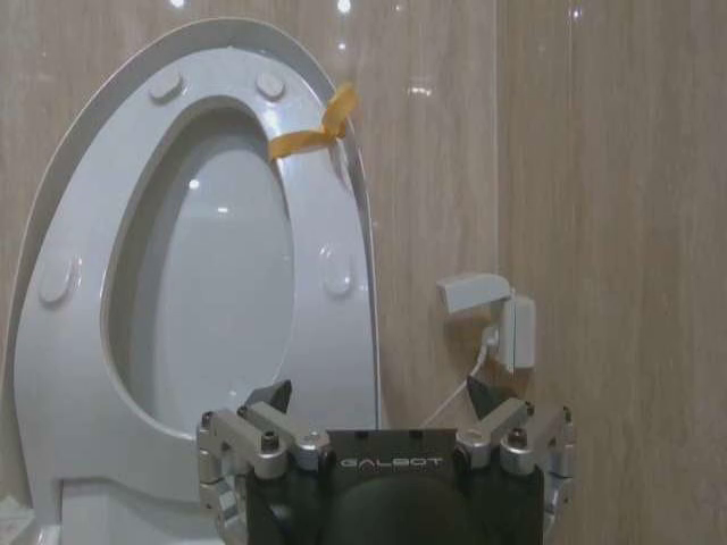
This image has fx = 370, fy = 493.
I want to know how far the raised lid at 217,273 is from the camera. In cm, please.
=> 45.7 cm.
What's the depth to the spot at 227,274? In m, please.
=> 0.457 m.
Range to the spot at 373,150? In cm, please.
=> 72.3 cm.
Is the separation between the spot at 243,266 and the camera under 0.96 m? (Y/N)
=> Y.
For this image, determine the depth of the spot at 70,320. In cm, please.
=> 37.3 cm.
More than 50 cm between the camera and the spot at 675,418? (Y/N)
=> N.
